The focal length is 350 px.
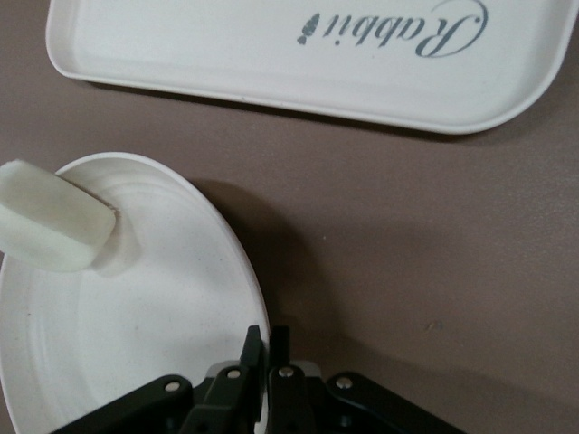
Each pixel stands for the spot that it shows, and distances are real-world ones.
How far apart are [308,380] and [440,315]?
73mm

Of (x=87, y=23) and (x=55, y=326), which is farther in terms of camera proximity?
(x=87, y=23)

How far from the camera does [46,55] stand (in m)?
0.263

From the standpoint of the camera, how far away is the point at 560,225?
142mm

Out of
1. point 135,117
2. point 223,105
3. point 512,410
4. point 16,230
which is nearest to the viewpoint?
point 512,410

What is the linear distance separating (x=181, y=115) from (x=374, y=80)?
0.117 metres

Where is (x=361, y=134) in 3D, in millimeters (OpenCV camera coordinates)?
(34, -42, 173)

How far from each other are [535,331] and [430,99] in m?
0.109

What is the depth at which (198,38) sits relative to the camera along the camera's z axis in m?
0.208

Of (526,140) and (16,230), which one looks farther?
(16,230)

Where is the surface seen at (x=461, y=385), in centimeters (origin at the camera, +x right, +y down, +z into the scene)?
(7.5, 7.4, 15.3)

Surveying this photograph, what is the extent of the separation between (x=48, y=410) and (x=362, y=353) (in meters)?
0.190

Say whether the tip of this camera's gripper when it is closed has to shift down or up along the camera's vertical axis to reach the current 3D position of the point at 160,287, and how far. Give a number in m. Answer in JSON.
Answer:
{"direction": "up", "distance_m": 0.022}

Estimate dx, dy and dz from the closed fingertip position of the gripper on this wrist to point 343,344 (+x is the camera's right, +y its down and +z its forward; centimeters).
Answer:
(3.6, 0.3, 0.9)

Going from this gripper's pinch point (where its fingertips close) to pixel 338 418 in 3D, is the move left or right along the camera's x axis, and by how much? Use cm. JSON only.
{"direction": "right", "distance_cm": 2.5}

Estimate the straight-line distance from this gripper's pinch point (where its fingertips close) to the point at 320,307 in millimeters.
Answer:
32

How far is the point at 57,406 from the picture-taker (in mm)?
209

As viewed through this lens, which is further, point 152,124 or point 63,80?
point 63,80

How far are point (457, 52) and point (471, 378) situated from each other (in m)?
0.144

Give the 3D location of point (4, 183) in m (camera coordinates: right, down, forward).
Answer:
(-0.132, -0.016, 0.160)

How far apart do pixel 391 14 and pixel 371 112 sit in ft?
0.156

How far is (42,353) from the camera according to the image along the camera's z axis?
0.702 feet

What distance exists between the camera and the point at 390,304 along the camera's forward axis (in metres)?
0.166

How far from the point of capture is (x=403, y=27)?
163mm

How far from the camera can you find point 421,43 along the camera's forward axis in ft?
0.525

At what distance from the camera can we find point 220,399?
101mm

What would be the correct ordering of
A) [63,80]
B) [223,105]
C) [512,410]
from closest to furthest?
1. [512,410]
2. [223,105]
3. [63,80]
